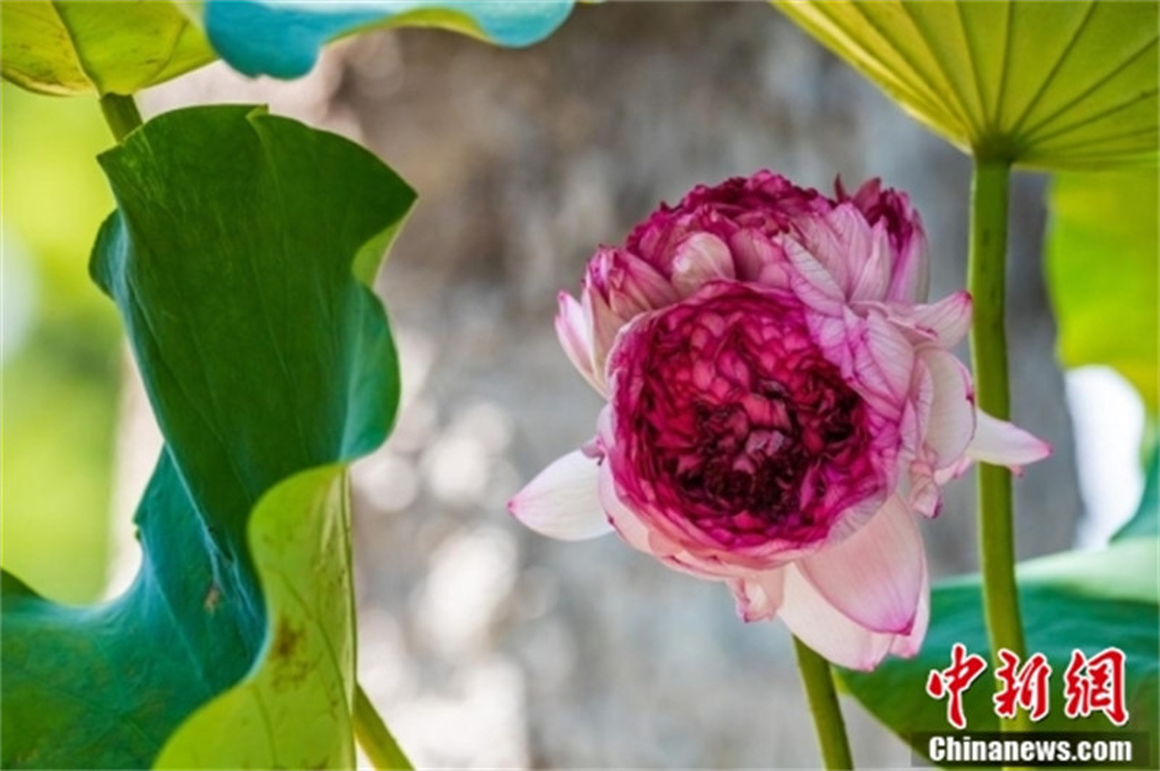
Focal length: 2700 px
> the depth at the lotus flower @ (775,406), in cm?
77.8 cm
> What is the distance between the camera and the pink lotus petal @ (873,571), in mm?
782 mm
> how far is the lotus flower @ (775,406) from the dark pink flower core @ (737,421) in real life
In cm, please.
1.2 cm
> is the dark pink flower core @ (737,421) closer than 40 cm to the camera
no
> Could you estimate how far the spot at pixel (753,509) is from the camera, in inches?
30.3 in
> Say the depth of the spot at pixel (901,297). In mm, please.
790 mm
